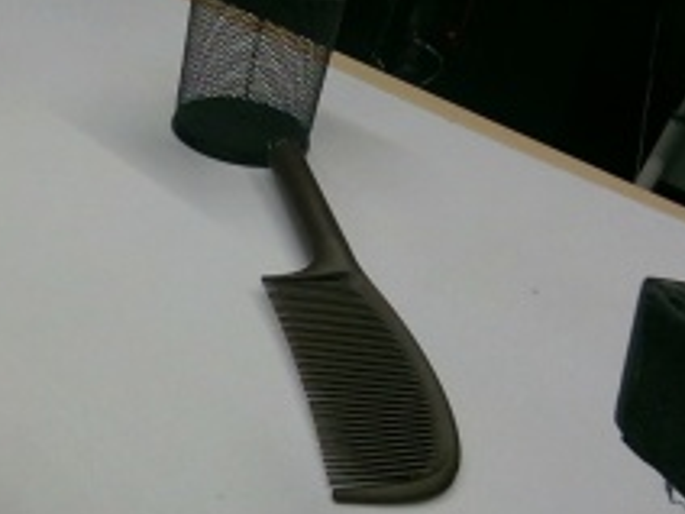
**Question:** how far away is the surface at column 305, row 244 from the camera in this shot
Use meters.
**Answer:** Close to 0.320 m.

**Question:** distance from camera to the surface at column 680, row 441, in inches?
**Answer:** Estimated at 3.6 in.

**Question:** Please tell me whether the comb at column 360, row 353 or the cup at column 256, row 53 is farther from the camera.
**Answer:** That would be the cup.

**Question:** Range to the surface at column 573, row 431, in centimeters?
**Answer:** Somewhere near 27.5 cm.

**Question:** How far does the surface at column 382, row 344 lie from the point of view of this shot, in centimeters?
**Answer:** The depth is 27.1 cm.

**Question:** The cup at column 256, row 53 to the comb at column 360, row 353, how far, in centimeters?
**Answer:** They're about 17.2 cm apart.

